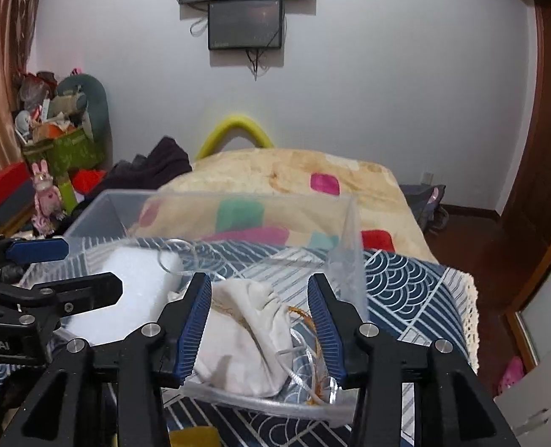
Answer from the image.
How far is the bed cover @ x=404, y=289 from where the picture was taken in m?
~0.218 m.
How far is the box @ x=223, y=199 from where the picture was taken in m?
~0.227 m.
How far is point x=351, y=33 from where the picture was taken in m?
~1.099 m.
How far is the foam block @ x=129, y=284 from where the picture was taken in m?
~0.195 m.
How far is the pouch @ x=248, y=333 from where the picture was taken in m?
~0.165 m.
How far is point x=419, y=71 from where the picture was taken in m?
~1.169 m.
Point x=120, y=68 — depth in m?
~1.209 m.
